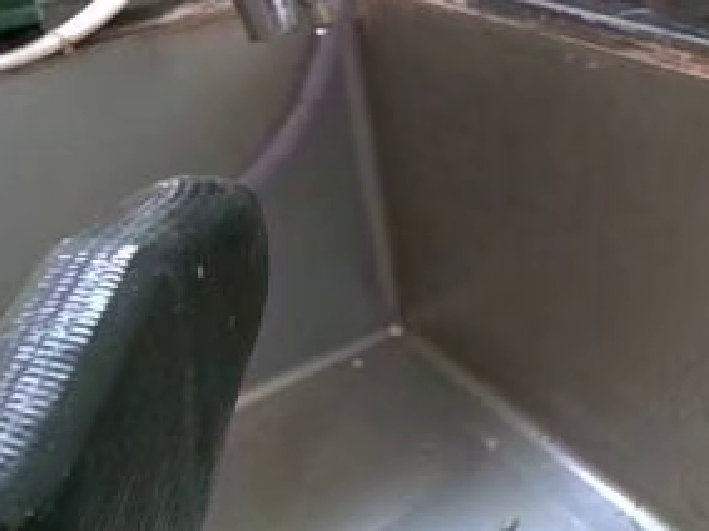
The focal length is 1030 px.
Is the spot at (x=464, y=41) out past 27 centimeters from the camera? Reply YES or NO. YES.
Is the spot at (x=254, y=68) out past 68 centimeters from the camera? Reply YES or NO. NO.
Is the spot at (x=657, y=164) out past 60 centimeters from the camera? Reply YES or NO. NO.
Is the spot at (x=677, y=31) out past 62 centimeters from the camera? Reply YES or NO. NO.
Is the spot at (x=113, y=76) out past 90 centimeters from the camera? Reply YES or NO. NO.
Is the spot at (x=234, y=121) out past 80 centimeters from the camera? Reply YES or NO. NO.
